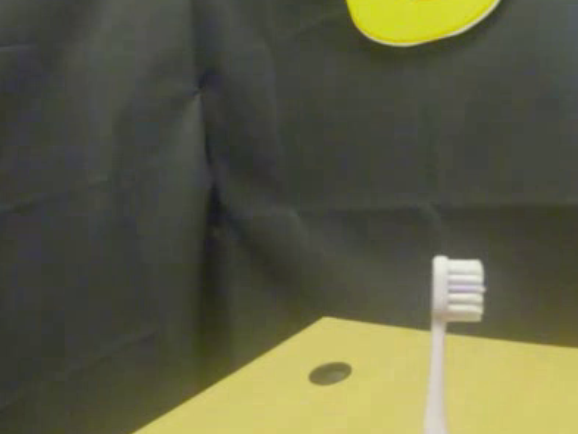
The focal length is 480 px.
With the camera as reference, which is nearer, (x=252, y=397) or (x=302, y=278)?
(x=252, y=397)

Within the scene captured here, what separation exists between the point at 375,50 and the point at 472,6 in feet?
0.576

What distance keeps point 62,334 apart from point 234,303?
38.4 centimetres

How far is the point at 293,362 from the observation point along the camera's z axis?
62.8cm

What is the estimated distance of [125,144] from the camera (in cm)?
92.9

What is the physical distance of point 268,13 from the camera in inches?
33.99

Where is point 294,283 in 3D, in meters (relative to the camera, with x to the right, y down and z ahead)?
(0.010, 0.144, 0.917)

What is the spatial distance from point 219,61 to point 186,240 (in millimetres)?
432

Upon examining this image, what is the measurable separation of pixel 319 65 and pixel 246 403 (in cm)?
60.8

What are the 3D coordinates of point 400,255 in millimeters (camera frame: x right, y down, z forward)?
(173, 67, 719)

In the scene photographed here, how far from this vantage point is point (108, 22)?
0.910 m

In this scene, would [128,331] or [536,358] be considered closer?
[536,358]

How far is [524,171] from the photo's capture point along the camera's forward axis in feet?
1.761

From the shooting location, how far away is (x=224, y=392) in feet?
1.927

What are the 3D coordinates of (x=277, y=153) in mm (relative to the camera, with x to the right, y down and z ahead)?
(-27, -136, 899)

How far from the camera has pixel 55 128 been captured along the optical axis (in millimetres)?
854

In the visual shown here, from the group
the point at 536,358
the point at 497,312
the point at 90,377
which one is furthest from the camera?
the point at 90,377

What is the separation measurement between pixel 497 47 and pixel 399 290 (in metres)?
0.445

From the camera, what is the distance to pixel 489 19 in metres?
0.537

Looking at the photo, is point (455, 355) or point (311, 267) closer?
point (455, 355)

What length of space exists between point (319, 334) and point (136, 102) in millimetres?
654

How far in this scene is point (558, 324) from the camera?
53.0 centimetres

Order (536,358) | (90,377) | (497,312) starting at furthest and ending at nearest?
(90,377) → (497,312) → (536,358)
